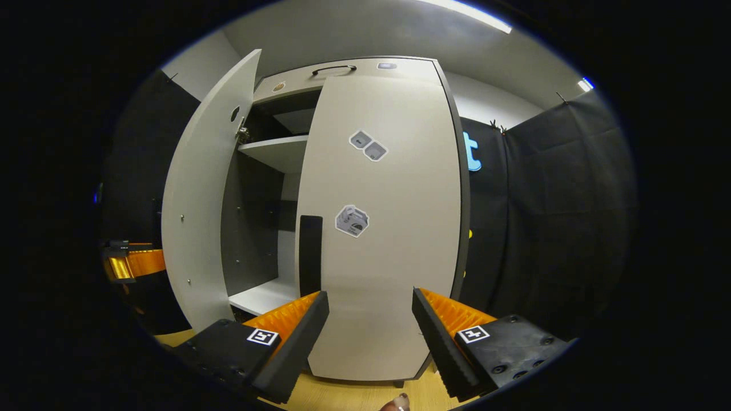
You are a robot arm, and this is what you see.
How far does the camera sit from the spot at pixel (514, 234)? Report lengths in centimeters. Approximately 78.2 cm.
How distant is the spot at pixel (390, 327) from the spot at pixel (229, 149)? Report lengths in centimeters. The distance is about 53.1 cm.
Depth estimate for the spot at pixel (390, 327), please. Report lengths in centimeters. 22.4 cm or so.
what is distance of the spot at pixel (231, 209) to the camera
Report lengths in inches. It's roughly 14.4 in from the lens.
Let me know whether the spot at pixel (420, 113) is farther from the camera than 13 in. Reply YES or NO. NO
